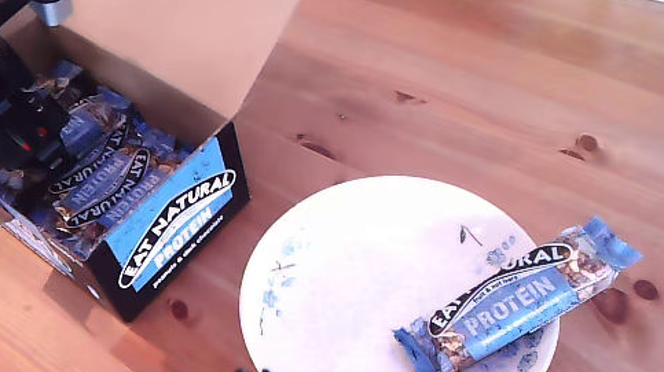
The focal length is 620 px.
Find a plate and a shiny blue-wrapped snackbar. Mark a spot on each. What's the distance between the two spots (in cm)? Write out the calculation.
Plate: at (375, 251), depth ≈ 44.2 cm
Shiny blue-wrapped snackbar: at (568, 269), depth ≈ 35.4 cm
Offset in the image plane ≈ 9.0 cm
Depth offset = 44.2 - 35.4 = 8.8 cm
Distance = √(offset in the image plane² + depth offset²) = √(9.0² + 8.8²) = 12.6 cm
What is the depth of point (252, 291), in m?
0.41
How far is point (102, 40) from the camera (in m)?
0.49
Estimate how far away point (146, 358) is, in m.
0.44
